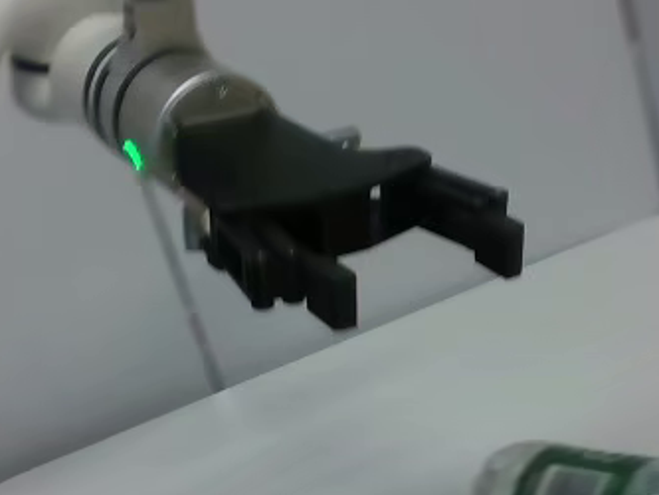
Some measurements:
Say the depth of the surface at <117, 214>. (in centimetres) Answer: 88.9 centimetres.
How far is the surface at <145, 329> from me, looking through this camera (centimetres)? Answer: 91.0 centimetres.
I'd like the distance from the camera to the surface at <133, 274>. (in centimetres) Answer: 90.0 centimetres.
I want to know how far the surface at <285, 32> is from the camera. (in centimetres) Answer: 89.3 centimetres.
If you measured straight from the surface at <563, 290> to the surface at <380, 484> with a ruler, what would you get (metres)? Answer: 0.283 metres.
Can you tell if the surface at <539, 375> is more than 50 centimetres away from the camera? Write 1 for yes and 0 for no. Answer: 1
